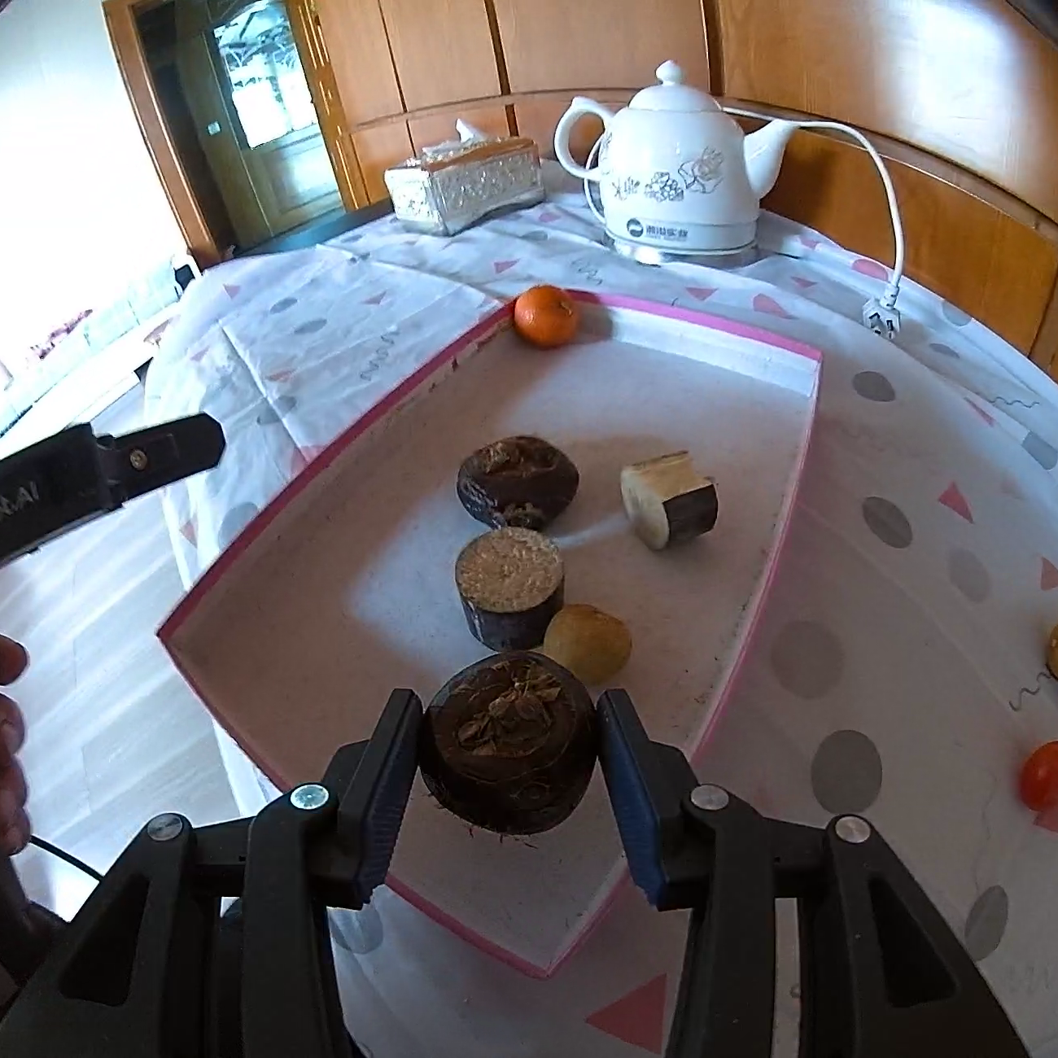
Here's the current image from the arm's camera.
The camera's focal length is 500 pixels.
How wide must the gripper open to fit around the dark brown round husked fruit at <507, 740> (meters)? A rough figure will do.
0.04 m
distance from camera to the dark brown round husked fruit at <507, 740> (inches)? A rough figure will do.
4 in
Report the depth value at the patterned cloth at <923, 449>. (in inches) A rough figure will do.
8 in
